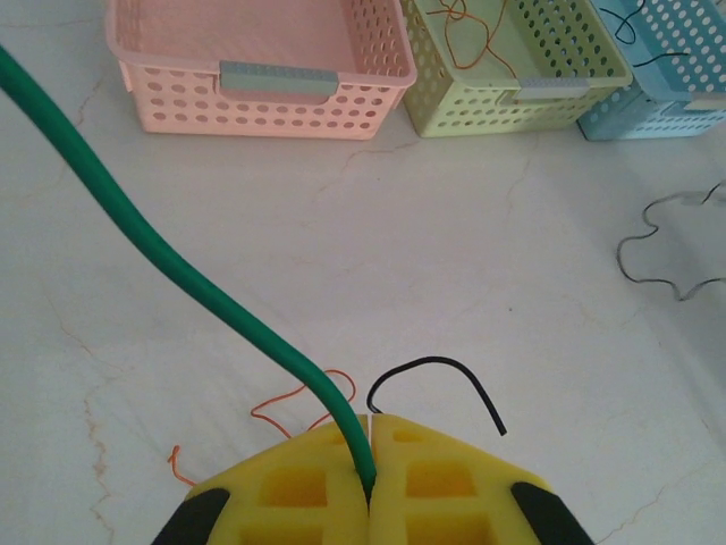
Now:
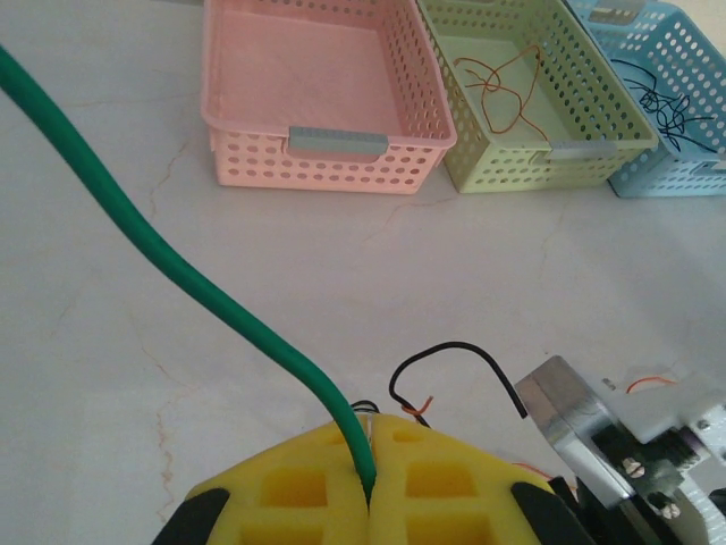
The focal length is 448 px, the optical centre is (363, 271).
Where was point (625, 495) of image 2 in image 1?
moved
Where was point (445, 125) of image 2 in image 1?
[403, 59]
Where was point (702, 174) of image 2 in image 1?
[673, 114]
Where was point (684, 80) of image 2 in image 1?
[659, 9]
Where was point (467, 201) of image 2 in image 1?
[429, 146]
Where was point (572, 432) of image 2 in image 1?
moved
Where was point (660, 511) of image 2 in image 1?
moved
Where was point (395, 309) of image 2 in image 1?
[351, 269]
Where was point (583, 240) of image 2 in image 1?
[550, 187]
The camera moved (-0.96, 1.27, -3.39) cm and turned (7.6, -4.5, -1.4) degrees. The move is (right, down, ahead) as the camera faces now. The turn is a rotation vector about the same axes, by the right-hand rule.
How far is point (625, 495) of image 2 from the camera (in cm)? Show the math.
In image 1: it moved, so can't triangulate
Depth ≈ 13.7 cm
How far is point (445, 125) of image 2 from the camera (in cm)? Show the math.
In image 1: (403, 59)
Lens distortion: small
Without the rotation = (403, 59) rotated by (-7.6, 4.5, 1.4) degrees = (440, 127)
Disparity in x = 440 − 445 = -5 px, too small to triangulate
Depth ≈ 39.4 cm
